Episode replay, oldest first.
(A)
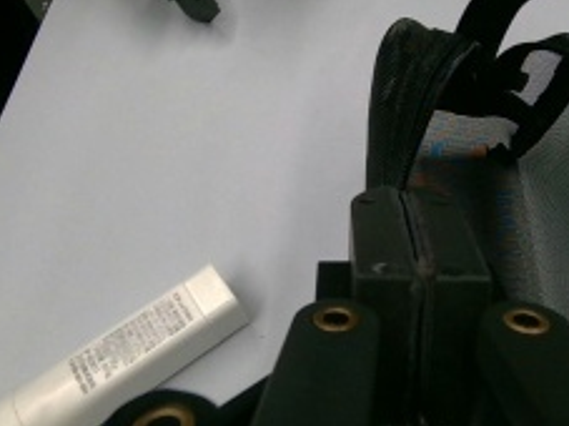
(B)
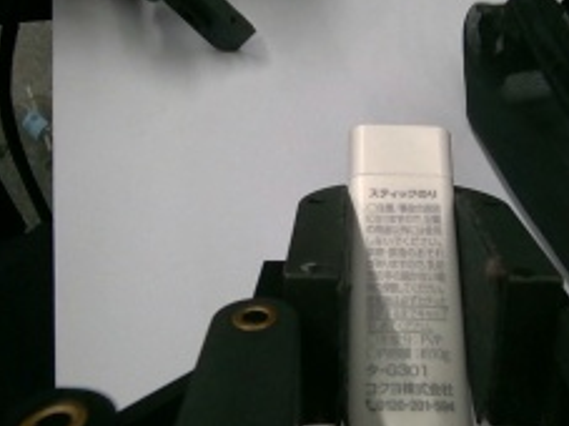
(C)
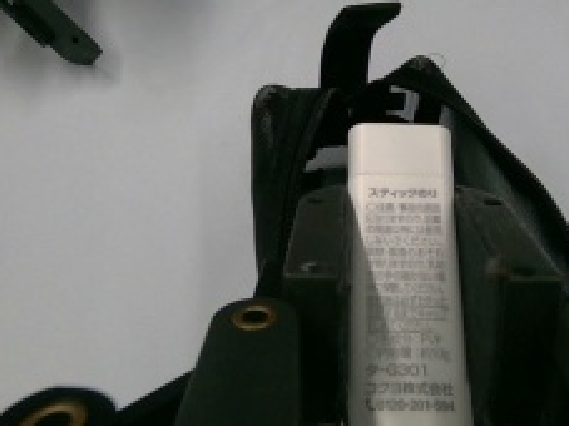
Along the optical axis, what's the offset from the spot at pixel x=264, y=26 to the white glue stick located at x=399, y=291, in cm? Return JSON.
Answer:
{"result_cm": -18.6}
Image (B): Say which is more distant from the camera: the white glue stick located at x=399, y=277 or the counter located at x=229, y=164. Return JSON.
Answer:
{"result": "counter"}
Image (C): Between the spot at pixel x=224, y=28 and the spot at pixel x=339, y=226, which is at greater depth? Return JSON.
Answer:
{"result": "spot at pixel x=224, y=28"}
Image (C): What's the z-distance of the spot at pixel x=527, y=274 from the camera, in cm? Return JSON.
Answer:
{"result_cm": 7.1}
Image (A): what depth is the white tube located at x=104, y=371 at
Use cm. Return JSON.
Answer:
{"result_cm": 17.6}
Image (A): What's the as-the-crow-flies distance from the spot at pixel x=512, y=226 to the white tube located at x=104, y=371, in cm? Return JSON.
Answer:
{"result_cm": 14.7}
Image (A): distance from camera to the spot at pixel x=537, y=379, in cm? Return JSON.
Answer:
{"result_cm": 5.9}
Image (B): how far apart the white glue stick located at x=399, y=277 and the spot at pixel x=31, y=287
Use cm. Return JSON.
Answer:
{"result_cm": 28.3}
